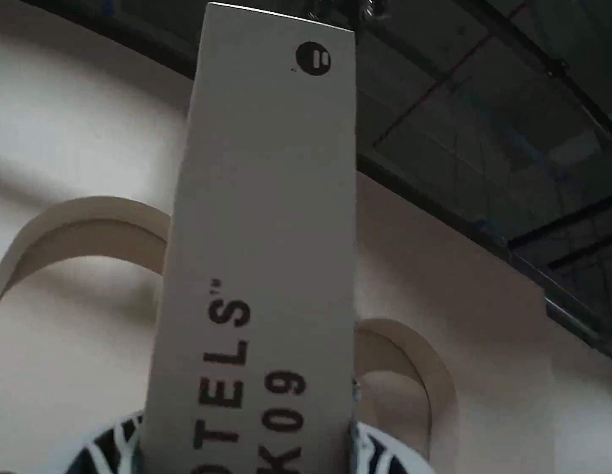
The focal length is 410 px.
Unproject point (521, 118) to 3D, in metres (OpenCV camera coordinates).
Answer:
(2.009, -1.117, 3.991)

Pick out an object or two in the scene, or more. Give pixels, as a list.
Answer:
- white book (259, 234)

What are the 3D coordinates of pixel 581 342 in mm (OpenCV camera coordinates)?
(2278, 815, 3304)

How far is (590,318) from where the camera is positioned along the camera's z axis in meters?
3.313

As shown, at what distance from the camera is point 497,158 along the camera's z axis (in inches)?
170.61

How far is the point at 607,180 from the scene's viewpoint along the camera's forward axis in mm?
4291

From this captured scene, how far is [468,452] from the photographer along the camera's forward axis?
1.862 meters

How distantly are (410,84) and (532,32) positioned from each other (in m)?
1.072

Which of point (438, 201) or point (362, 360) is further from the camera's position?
point (438, 201)

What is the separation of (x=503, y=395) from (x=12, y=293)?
7.931 feet

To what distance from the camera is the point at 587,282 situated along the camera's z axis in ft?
13.379

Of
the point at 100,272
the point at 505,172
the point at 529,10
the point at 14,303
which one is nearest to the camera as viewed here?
the point at 14,303

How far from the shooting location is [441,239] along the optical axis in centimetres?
249.9

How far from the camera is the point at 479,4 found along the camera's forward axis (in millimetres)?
1565

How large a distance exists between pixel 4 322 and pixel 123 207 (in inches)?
24.96

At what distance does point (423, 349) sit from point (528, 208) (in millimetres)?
3395

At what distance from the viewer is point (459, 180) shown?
457.6cm
